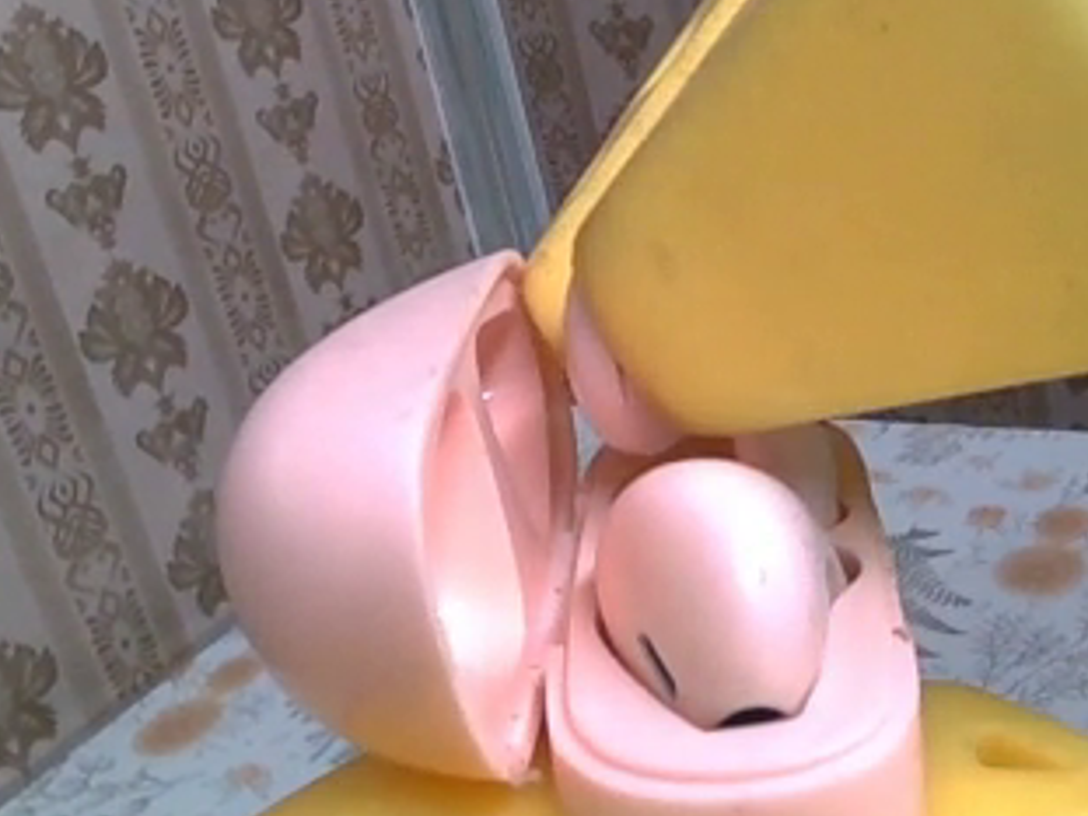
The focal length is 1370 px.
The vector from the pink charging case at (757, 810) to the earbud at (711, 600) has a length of 0.01 metres.
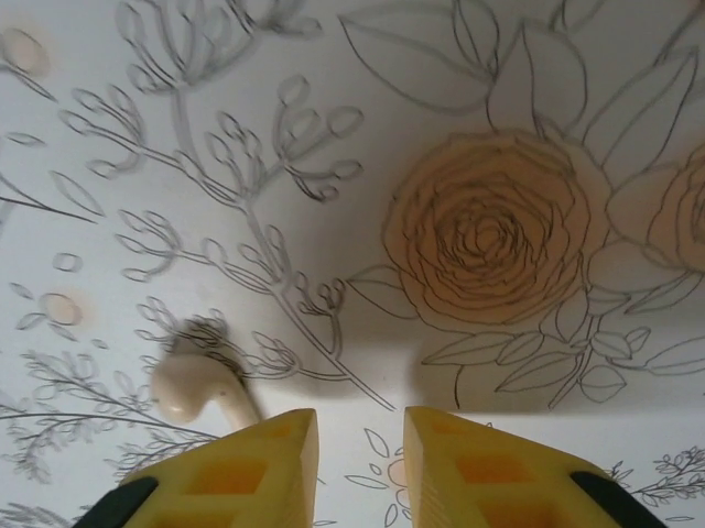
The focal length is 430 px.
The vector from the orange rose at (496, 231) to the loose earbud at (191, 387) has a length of 0.07 metres.
